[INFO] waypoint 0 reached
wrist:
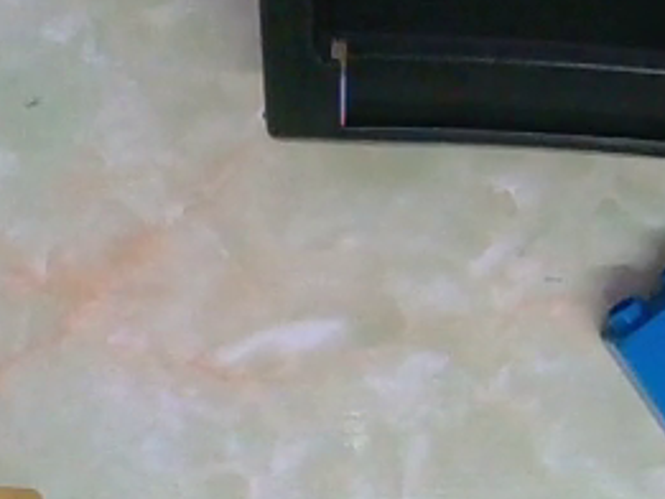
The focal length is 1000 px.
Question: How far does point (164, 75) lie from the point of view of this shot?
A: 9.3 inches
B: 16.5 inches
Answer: A

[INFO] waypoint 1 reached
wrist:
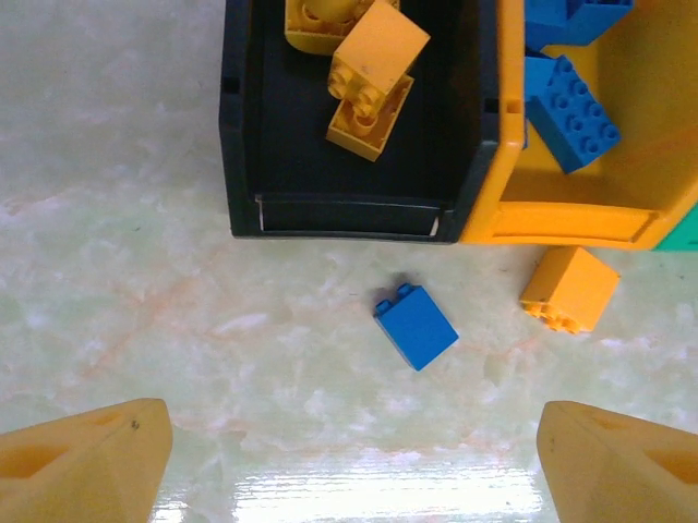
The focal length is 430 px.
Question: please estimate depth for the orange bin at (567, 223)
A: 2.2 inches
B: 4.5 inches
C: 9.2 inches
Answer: C

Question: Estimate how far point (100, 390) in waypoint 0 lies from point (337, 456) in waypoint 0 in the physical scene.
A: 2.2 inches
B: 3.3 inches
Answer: A

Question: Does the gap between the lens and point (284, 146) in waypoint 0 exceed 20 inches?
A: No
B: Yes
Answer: A

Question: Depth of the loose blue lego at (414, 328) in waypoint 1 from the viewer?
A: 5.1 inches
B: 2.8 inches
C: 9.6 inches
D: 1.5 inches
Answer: C

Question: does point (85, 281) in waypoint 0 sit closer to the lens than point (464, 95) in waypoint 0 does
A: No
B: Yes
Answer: A

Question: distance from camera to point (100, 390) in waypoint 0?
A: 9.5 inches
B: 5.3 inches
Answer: A

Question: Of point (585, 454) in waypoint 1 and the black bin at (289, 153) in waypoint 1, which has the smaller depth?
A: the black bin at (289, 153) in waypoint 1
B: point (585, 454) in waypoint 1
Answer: B

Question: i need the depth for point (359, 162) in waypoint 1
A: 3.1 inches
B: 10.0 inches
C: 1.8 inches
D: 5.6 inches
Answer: B

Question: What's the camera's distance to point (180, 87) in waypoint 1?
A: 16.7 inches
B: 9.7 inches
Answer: B

